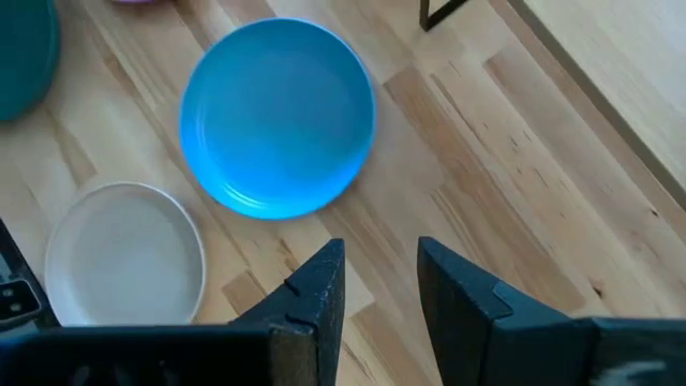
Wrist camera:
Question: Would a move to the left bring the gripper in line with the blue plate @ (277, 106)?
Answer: Yes

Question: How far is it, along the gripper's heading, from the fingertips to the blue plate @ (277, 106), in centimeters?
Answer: It's 27.8cm.

